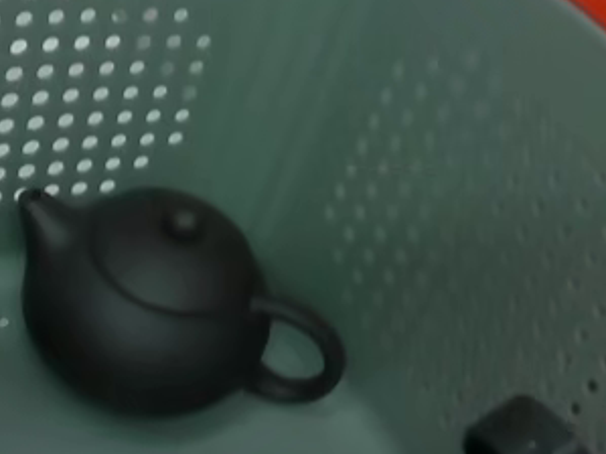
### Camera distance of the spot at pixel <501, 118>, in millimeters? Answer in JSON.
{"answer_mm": 354}

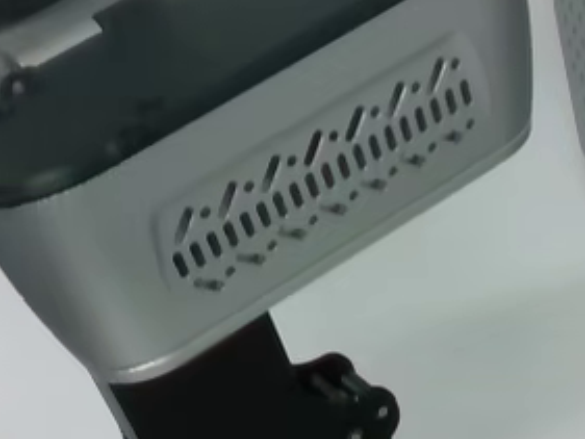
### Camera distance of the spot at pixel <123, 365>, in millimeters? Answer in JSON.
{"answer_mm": 223}

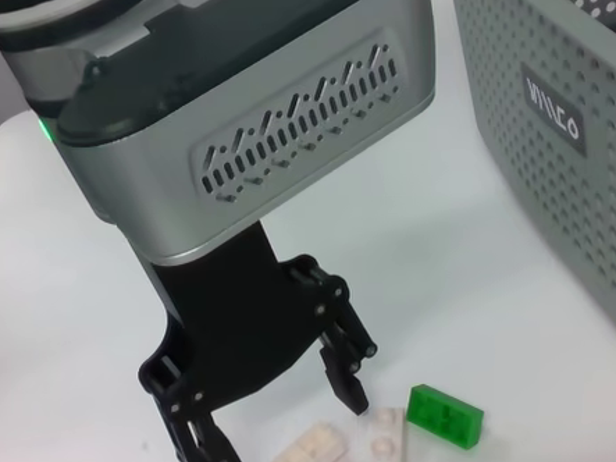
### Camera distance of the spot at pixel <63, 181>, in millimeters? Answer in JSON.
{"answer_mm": 612}

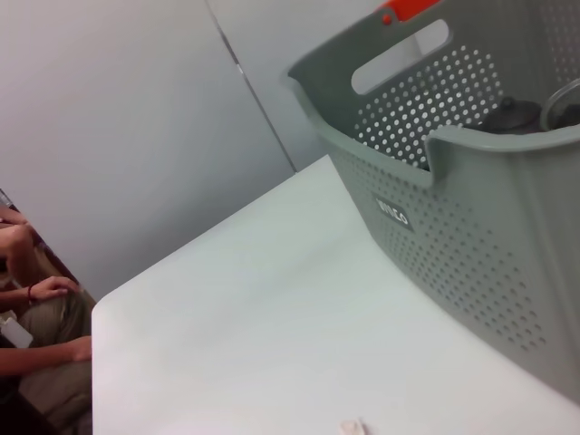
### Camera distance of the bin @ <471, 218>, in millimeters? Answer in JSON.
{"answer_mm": 283}

